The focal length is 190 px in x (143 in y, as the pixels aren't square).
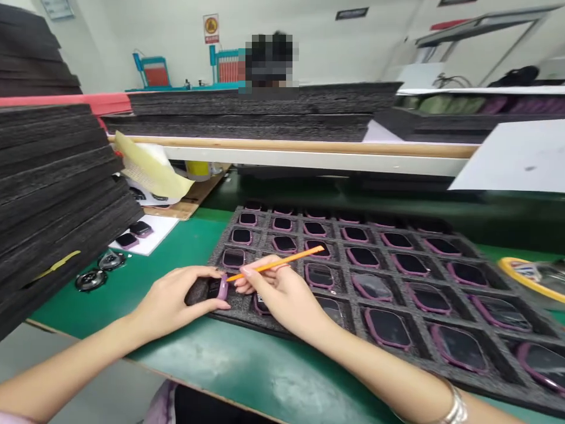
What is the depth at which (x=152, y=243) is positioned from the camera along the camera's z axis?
33.2 centimetres

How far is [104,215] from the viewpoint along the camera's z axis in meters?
0.277

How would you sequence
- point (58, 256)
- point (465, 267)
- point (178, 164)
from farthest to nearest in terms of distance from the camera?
point (178, 164) > point (465, 267) > point (58, 256)

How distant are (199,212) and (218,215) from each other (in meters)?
0.052

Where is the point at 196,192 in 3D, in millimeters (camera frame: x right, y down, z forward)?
(-254, -82, 527)

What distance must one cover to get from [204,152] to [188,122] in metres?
0.062

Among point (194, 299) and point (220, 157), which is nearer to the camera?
point (194, 299)

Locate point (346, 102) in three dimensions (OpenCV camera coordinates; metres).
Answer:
(0.069, -0.175, 0.269)

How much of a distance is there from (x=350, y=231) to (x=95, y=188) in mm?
503

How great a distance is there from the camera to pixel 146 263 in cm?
30.5

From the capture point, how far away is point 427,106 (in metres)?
0.334

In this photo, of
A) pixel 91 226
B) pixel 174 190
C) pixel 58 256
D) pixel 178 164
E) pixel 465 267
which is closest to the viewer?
pixel 58 256

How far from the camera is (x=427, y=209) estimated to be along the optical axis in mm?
737

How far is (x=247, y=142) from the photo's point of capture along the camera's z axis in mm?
295

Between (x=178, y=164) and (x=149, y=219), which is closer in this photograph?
(x=149, y=219)

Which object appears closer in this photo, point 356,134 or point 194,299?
point 194,299

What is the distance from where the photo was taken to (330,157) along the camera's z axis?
32.2cm

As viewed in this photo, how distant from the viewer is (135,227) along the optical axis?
33.8 cm

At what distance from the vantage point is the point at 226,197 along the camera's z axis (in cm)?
69.3

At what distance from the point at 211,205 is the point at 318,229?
0.409m

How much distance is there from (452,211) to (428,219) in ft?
0.938

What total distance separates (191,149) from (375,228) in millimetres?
416

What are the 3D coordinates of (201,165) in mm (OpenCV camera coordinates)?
(-248, -194, 550)
